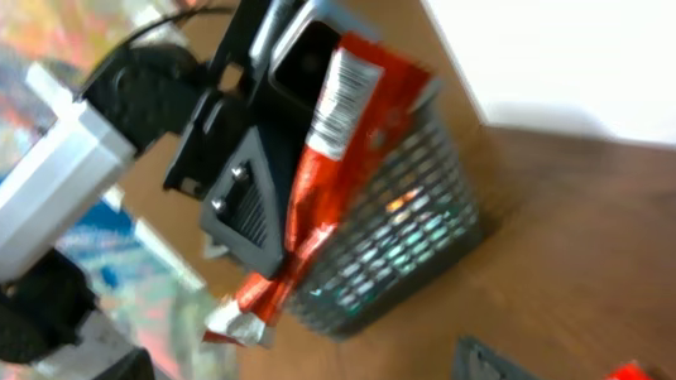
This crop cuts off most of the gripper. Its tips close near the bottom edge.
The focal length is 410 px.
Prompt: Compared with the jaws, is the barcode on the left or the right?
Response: Going by the photo, right.

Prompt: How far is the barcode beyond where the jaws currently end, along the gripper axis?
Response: 63 mm forward.

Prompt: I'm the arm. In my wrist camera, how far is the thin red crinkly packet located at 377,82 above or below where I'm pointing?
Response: Estimate: 59 mm up.

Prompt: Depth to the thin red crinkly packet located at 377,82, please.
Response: Close to 127 mm.

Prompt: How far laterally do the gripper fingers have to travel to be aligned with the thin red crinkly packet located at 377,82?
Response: Looks like 26 mm right.

